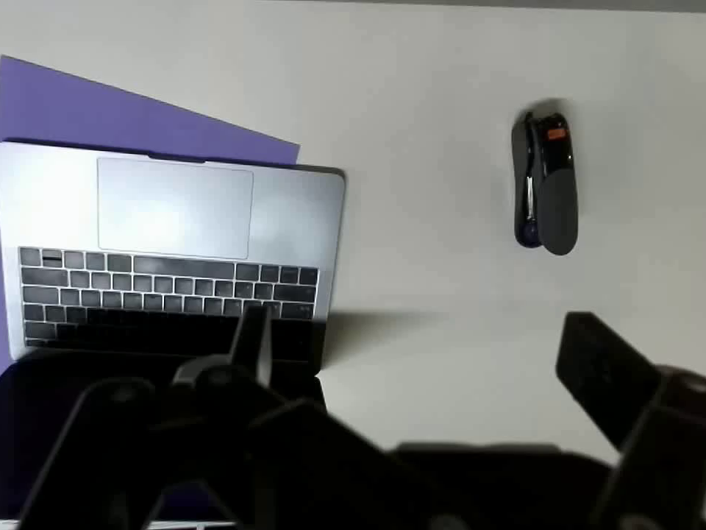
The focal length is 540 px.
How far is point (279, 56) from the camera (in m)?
0.465
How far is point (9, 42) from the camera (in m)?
0.438
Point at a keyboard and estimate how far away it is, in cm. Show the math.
Location: (87, 288)
Edge pixels: (22, 296), (315, 296)
Span in pixels = 315 - 22 = 293 px
True span ~ 27.6 cm
Distance from the camera = focal length * true span / span in pixels = 540 * 27.6 / 293 = 50.9 cm
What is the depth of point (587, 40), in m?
0.490
